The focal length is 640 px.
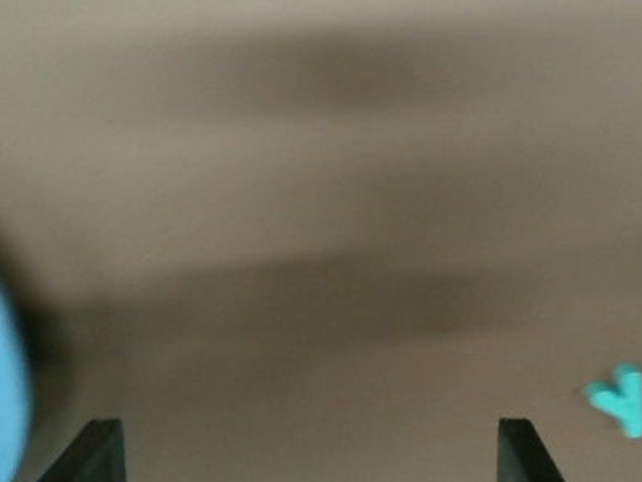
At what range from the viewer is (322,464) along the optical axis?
0.954 feet

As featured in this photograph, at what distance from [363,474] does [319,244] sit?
0.114 metres

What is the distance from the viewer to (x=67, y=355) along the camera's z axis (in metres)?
0.268

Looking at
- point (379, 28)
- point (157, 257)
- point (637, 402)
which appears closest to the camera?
point (379, 28)

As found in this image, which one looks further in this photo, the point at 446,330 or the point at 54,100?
the point at 446,330

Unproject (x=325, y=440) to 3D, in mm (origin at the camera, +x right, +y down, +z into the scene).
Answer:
(3, 87, 286)

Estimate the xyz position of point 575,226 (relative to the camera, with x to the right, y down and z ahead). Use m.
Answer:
(0.102, -0.006, 0.248)

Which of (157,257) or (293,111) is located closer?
(293,111)

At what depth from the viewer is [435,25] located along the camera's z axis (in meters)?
0.219

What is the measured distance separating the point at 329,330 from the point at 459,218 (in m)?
0.071

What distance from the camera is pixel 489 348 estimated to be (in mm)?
269

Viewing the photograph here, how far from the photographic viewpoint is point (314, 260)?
25.3 centimetres

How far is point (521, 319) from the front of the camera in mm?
264

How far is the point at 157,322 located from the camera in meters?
0.263

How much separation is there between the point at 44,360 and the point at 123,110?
0.111 meters

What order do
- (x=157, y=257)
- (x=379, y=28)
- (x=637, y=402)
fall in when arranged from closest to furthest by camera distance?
(x=379, y=28) → (x=157, y=257) → (x=637, y=402)

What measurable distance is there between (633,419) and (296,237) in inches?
6.65

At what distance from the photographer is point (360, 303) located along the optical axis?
0.854 feet

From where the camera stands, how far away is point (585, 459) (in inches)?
11.47

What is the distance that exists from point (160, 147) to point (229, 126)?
2.7 centimetres

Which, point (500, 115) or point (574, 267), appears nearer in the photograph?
point (500, 115)

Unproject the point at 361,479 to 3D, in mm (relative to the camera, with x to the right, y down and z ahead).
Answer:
(19, 108, 294)

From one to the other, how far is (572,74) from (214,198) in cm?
14.2
